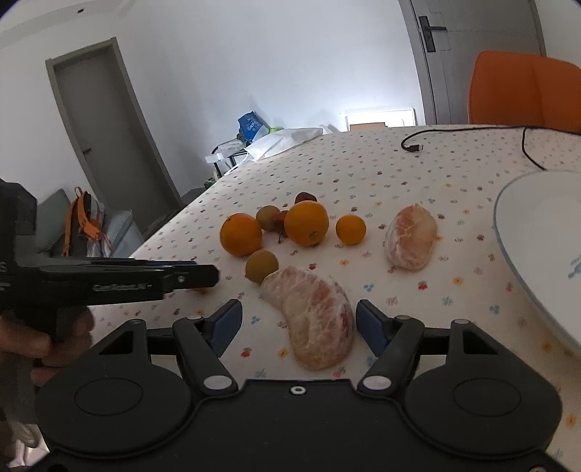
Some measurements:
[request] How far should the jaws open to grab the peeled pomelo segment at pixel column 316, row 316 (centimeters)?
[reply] My estimate is 4.0 cm.
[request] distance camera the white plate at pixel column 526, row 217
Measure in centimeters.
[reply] 14.9 cm from the camera.
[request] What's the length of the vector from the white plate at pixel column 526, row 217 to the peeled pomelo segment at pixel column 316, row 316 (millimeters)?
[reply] That's roughly 171 mm.
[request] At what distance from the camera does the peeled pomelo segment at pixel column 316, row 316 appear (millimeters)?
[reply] Somewhere near 150 mm.
